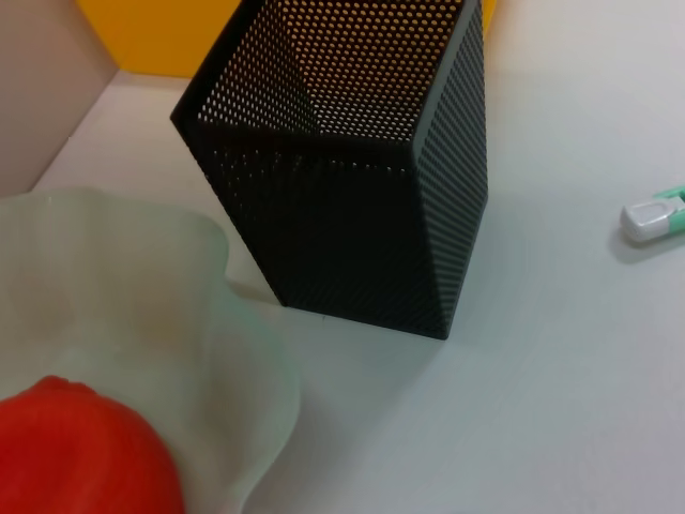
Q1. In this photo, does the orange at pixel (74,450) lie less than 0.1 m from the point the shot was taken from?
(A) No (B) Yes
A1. A

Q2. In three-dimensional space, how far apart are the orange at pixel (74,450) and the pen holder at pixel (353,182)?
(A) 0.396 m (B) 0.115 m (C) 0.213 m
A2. B

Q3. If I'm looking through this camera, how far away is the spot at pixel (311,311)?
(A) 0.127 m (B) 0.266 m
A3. B

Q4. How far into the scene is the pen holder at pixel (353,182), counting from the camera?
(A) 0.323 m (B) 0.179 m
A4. B

